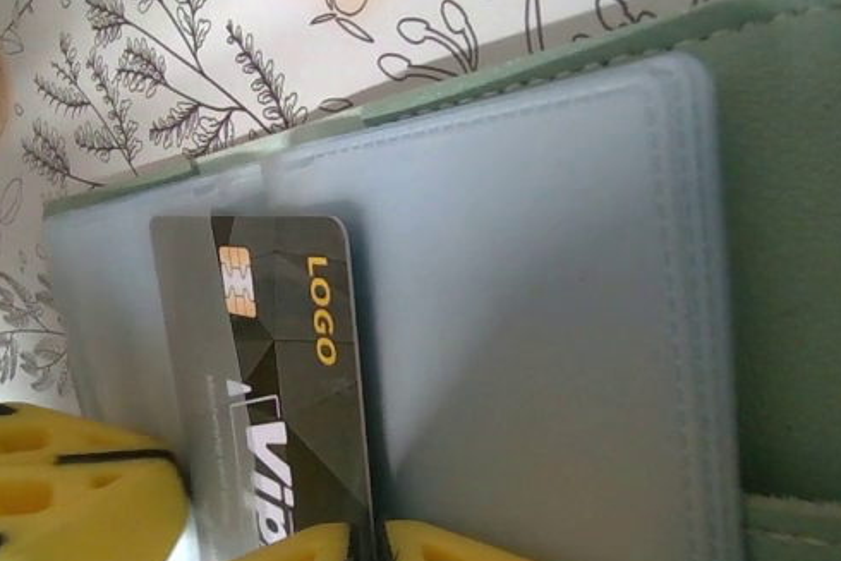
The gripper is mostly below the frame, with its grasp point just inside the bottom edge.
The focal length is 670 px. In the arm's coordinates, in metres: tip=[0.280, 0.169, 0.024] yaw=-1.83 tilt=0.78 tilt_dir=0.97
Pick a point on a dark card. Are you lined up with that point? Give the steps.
Dark card: at (261, 385)
Spot straight below the gripper: (380, 545)
Error right in the image: about -0.023 m
Error up in the image: about 0.019 m
Image right, in the arm's axes = (cos(yaw), sin(yaw)) = (cos(-1.83), sin(-1.83)) = (-0.256, -0.967)
Image up, in the arm's axes = (-sin(yaw), cos(yaw)) = (0.967, -0.256)
Move = error right * image right + error up * image up = -0.023 * (-0.256, -0.967) + 0.019 * (0.967, -0.256) = (0.024, 0.017) m
New position = tip + move = (0.280, 0.169) + (0.024, 0.017) = (0.304, 0.186) m
Distance to move = sqrt(0.024^2 + 0.017^2) = 0.029 m
Lined up (within 0.02 m)? 0.029 >= 0.02, so no
